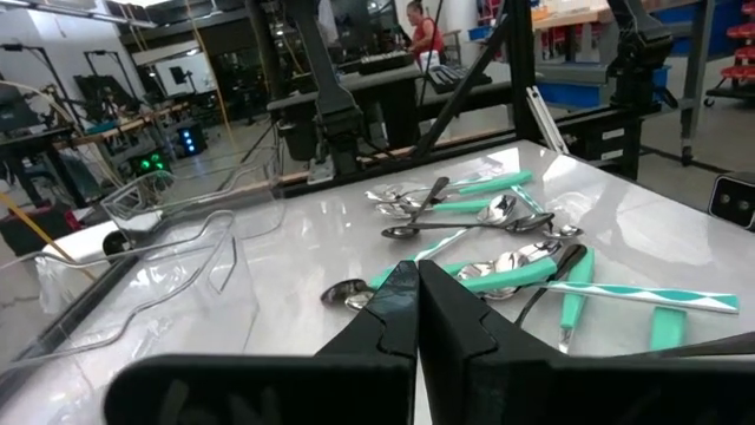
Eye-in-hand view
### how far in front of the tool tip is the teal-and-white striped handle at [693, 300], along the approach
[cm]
13.1 centimeters

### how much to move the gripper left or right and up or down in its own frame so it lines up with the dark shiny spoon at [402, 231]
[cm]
1.6 centimeters right, 12.7 centimeters down

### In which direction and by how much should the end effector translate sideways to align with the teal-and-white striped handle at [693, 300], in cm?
20.6 centimeters right

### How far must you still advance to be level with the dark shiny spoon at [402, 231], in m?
0.346 meters

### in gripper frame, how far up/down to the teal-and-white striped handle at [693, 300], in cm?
9.0 centimeters down

